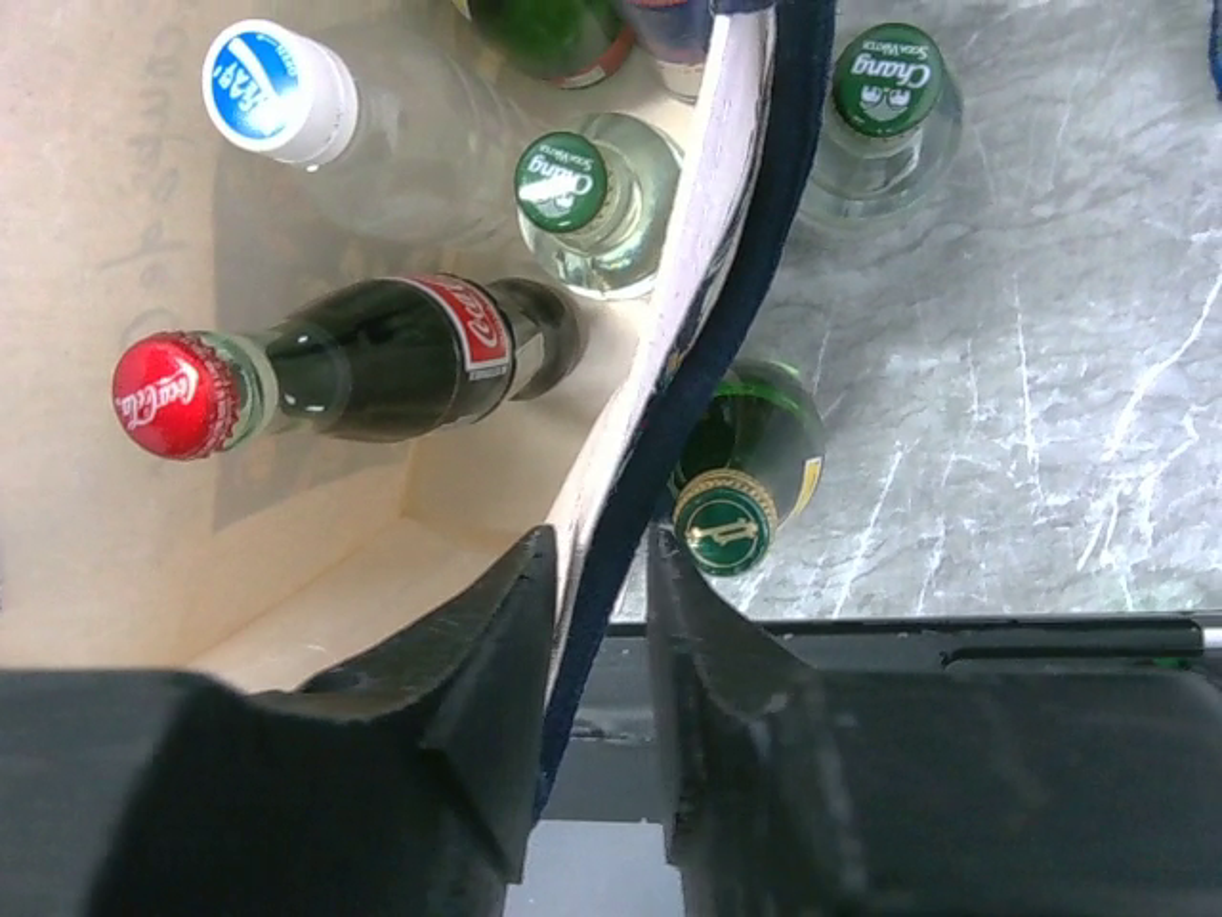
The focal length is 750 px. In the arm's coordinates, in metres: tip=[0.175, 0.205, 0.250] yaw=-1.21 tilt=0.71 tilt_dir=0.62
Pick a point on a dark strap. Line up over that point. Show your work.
Dark strap: pixel (663, 434)
Spot straight below the gripper: (598, 547)
Error right in the picture: about 0.013 m
Error up in the picture: about 0.023 m
Picture right, in the arm's axes = (cos(yaw), sin(yaw)) = (cos(-1.21), sin(-1.21)) = (0.353, -0.936)
Picture up, in the arm's axes = (-sin(yaw), cos(yaw)) = (0.936, 0.353)
Move = error right * picture right + error up * picture up = 0.013 * (0.353, -0.936) + 0.023 * (0.936, 0.353) = (0.026, -0.004) m
New position = tip + move = (0.175, 0.205) + (0.026, -0.004) = (0.201, 0.201) m
Distance to move = sqrt(0.026^2 + (-0.004)^2) = 0.026 m
Lined up already (within 0.02 m)? 0.026 >= 0.02, so no
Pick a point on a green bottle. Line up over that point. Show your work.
Green bottle: pixel (770, 411)
Spot straight below the gripper: (598, 547)
Error right in the picture: about 0.026 m
Error up in the picture: about 0.008 m
Picture right, in the arm's axes = (cos(yaw), sin(yaw)) = (cos(-1.21), sin(-1.21)) = (0.353, -0.936)
Picture up, in the arm's axes = (-sin(yaw), cos(yaw)) = (0.936, 0.353)
Move = error right * picture right + error up * picture up = 0.026 * (0.353, -0.936) + 0.008 * (0.936, 0.353) = (0.017, -0.022) m
New position = tip + move = (0.175, 0.205) + (0.017, -0.022) = (0.192, 0.183) m
Distance to move = sqrt(0.017^2 + (-0.022)^2) = 0.028 m
Lined up already (within 0.02 m)? 0.028 >= 0.02, so no
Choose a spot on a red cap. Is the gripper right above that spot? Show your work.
Red cap: pixel (172, 386)
Spot straight below the gripper: (598, 547)
Error right in the picture: about -0.091 m
Error up in the picture: about 0.031 m
Picture right, in the arm's axes = (cos(yaw), sin(yaw)) = (cos(-1.21), sin(-1.21)) = (0.353, -0.936)
Picture up, in the arm's axes = (-sin(yaw), cos(yaw)) = (0.936, 0.353)
Move = error right * picture right + error up * picture up = -0.091 * (0.353, -0.936) + 0.031 * (0.936, 0.353) = (-0.003, 0.096) m
New position = tip + move = (0.175, 0.205) + (-0.003, 0.096) = (0.172, 0.301) m
Distance to move = sqrt((-0.003)^2 + 0.096^2) = 0.096 m
Lined up (within 0.02 m)? 0.096 >= 0.02, so no
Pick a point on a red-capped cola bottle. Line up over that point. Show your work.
Red-capped cola bottle: pixel (396, 358)
Spot straight below the gripper: (598, 547)
Error right in the picture: about -0.083 m
Error up in the picture: about 0.031 m
Picture right, in the arm's axes = (cos(yaw), sin(yaw)) = (cos(-1.21), sin(-1.21)) = (0.353, -0.936)
Picture up, in the arm's axes = (-sin(yaw), cos(yaw)) = (0.936, 0.353)
Move = error right * picture right + error up * picture up = -0.083 * (0.353, -0.936) + 0.031 * (0.936, 0.353) = (0.000, 0.089) m
New position = tip + move = (0.175, 0.205) + (0.000, 0.089) = (0.175, 0.294) m
Distance to move = sqrt(0.000^2 + 0.089^2) = 0.089 m
Lined up already (within 0.02 m)? 0.089 >= 0.02, so no
